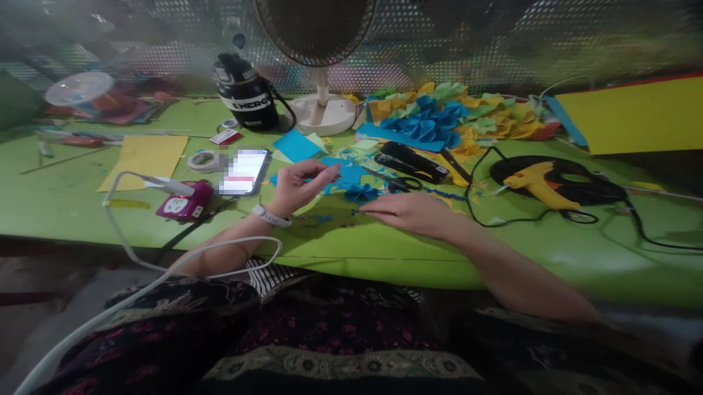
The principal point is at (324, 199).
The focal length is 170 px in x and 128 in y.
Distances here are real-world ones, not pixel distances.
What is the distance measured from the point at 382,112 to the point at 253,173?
395mm

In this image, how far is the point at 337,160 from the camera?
1.284ft

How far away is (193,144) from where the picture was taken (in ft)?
1.444

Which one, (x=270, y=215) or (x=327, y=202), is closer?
(x=270, y=215)

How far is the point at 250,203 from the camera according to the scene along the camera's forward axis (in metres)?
0.342

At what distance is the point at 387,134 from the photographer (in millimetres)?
426

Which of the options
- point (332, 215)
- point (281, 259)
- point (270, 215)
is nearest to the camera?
point (270, 215)

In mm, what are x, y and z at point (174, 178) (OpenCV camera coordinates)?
(-339, -64, 386)

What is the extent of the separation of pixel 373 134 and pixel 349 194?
23.9 centimetres

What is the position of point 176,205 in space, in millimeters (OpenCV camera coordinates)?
(-269, 14, 310)

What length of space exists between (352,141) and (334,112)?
0.111 m

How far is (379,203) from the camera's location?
23.3 cm

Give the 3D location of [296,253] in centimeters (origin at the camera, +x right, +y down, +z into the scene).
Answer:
(-4.8, 12.2, 28.8)

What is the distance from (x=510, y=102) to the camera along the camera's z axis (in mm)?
439

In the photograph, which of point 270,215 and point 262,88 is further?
point 262,88

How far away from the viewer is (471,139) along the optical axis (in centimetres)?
38.4

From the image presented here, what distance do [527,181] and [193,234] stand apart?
624mm

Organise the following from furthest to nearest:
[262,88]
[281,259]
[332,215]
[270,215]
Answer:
1. [262,88]
2. [332,215]
3. [281,259]
4. [270,215]

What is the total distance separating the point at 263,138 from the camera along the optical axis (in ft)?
1.474

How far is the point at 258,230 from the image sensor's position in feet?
0.811

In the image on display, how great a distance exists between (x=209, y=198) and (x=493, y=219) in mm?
534

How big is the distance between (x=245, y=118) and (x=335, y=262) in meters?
0.466

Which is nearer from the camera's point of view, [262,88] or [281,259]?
[281,259]
